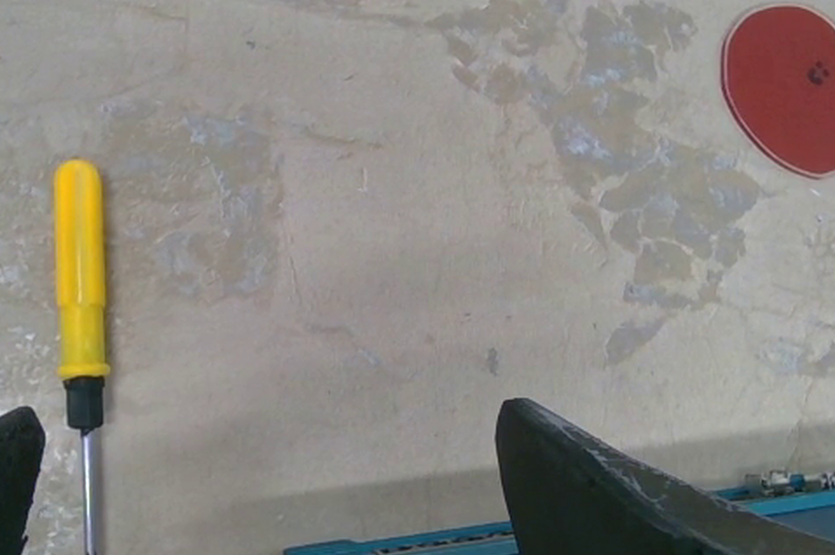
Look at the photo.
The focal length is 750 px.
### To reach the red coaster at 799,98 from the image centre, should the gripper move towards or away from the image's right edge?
Towards

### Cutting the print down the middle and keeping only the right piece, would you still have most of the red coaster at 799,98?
Yes

